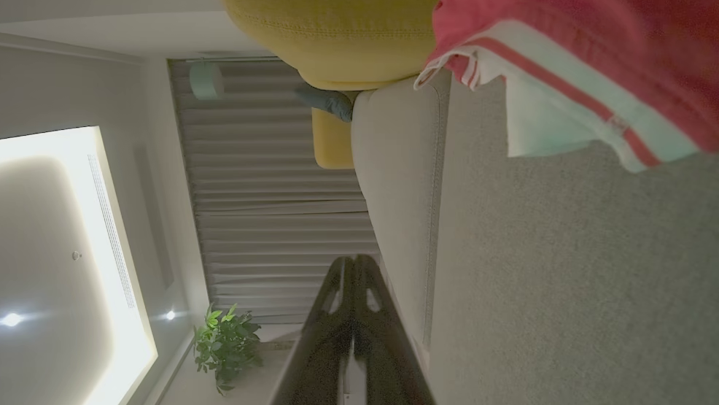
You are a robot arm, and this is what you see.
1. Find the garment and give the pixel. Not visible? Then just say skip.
x=613, y=34
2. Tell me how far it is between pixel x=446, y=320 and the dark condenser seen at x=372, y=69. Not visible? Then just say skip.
skip
